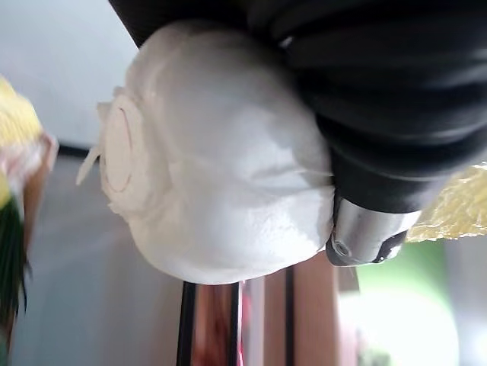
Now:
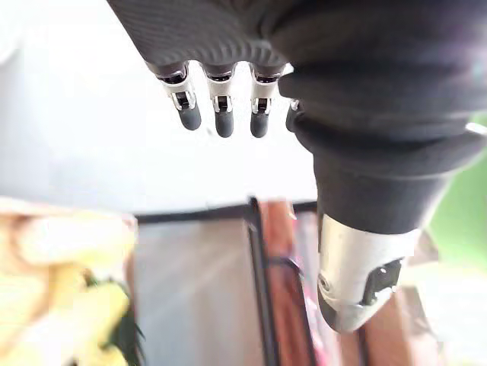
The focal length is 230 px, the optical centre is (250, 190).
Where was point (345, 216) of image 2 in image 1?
on the gripper
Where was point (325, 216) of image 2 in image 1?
on the gripper
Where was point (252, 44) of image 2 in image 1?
moved
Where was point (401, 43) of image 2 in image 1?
on the gripper
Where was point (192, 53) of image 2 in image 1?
moved
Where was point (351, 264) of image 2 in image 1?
on the gripper
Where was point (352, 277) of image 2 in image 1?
on the gripper
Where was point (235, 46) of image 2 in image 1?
moved
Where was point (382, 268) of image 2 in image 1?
on the gripper
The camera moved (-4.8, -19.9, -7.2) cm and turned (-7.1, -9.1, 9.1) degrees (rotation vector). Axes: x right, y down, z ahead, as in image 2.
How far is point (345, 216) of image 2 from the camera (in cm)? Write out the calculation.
Match in image 1: it moves with the camera, so can't triangulate
Depth by eye ≈ 7.6 cm
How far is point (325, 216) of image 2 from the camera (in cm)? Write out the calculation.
Match in image 1: it moves with the camera, so can't triangulate
Depth by eye ≈ 8.4 cm
